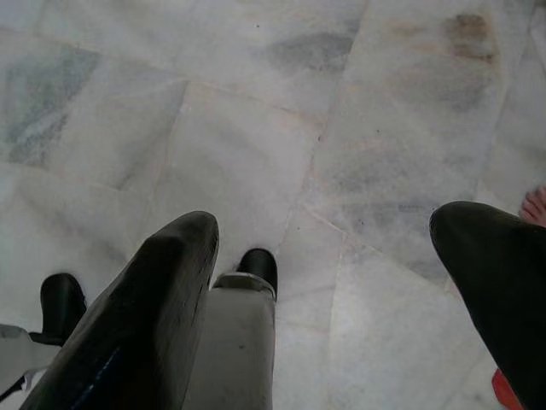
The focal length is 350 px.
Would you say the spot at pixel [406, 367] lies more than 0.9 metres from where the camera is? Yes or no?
No

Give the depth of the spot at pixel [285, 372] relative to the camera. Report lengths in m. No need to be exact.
The distance from the camera to the spot at pixel [285, 372] comes out to 0.62 metres.

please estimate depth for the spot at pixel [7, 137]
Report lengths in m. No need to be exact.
From the viewpoint of this photo, the spot at pixel [7, 137] is 0.64 metres away.

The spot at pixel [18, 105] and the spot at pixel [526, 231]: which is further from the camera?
Of the spot at pixel [18, 105] and the spot at pixel [526, 231], the one sitting further away is the spot at pixel [18, 105].

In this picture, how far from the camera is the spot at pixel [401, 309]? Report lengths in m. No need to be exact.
The picture puts the spot at pixel [401, 309] at a depth of 0.63 metres.

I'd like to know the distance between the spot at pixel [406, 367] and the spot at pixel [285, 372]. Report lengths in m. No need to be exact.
From the spot at pixel [406, 367] to the spot at pixel [285, 372] it is 0.22 metres.

